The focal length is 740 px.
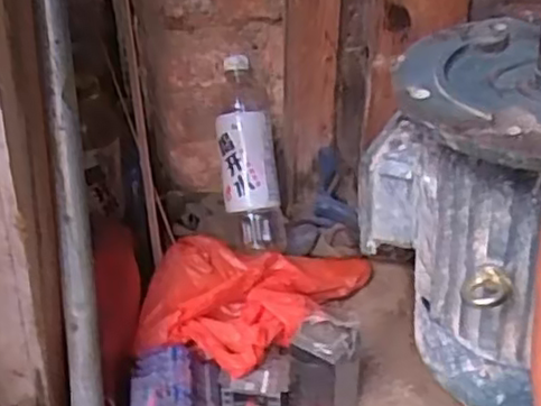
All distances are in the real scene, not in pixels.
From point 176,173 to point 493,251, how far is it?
45.7 centimetres

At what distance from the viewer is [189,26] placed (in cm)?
81.9

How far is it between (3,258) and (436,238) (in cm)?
34.3

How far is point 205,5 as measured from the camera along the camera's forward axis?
0.810 m

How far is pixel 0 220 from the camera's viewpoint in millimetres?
488

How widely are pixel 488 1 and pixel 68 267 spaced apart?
443 millimetres

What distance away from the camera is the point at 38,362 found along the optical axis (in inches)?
22.20

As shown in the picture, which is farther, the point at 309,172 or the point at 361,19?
the point at 309,172

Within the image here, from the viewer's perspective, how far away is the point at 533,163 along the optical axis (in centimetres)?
48.6

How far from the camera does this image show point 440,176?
593 mm

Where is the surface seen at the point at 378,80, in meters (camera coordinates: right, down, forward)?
(0.106, -0.122, 0.727)

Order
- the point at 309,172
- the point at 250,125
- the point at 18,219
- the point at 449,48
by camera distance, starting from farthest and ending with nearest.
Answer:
1. the point at 309,172
2. the point at 250,125
3. the point at 449,48
4. the point at 18,219

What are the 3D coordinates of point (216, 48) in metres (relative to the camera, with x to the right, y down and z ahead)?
(-0.062, -0.178, 0.841)

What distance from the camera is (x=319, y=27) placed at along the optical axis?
79.9 centimetres

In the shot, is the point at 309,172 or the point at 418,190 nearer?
the point at 418,190

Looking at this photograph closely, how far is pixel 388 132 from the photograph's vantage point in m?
0.676

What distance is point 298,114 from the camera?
847 millimetres

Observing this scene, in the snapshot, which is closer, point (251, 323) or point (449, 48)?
point (449, 48)

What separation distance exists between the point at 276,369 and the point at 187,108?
32.3 cm

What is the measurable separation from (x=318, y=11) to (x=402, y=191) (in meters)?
0.251

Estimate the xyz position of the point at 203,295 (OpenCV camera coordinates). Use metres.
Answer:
(-0.064, 0.087, 0.709)

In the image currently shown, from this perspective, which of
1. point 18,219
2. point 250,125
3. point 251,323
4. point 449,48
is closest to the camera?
point 18,219

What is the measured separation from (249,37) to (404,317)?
0.360m
